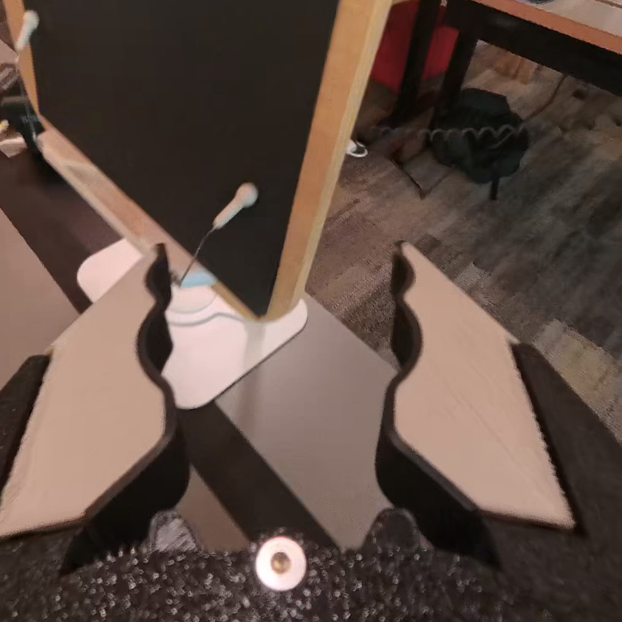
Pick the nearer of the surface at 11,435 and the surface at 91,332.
That's the surface at 11,435.
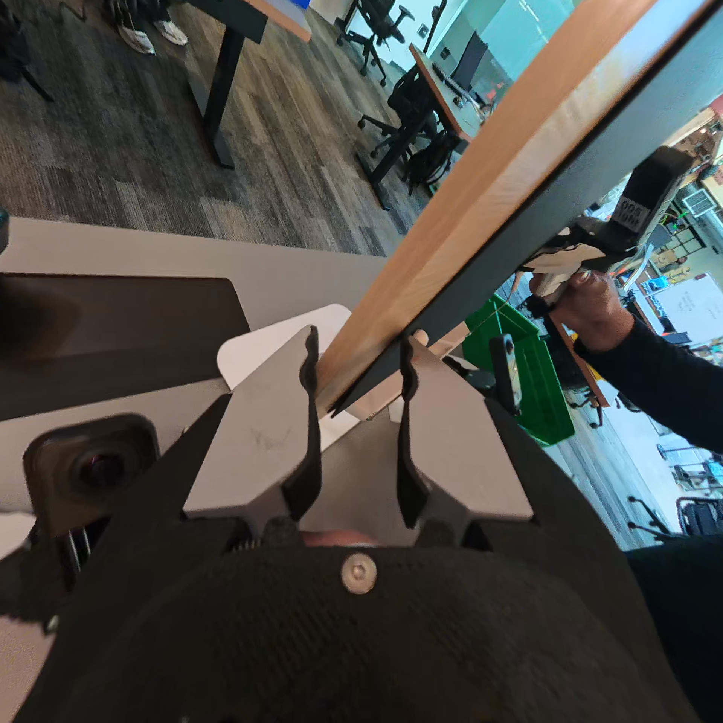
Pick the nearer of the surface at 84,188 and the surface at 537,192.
That's the surface at 537,192.
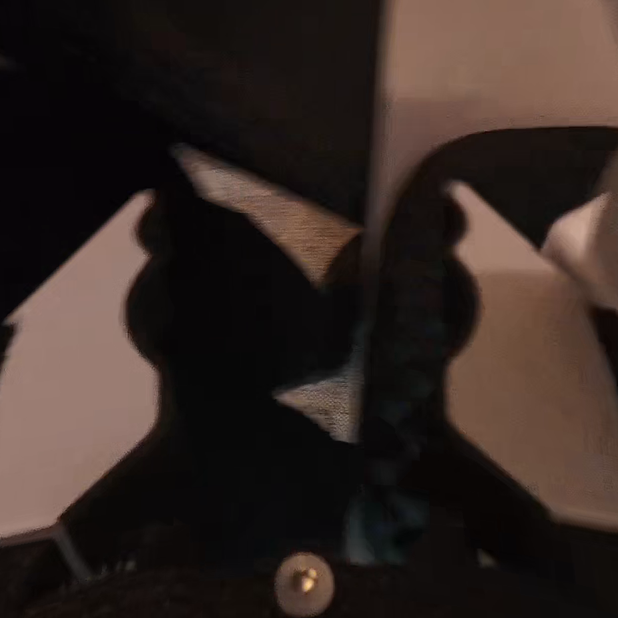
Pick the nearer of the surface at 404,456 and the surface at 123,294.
That's the surface at 123,294.
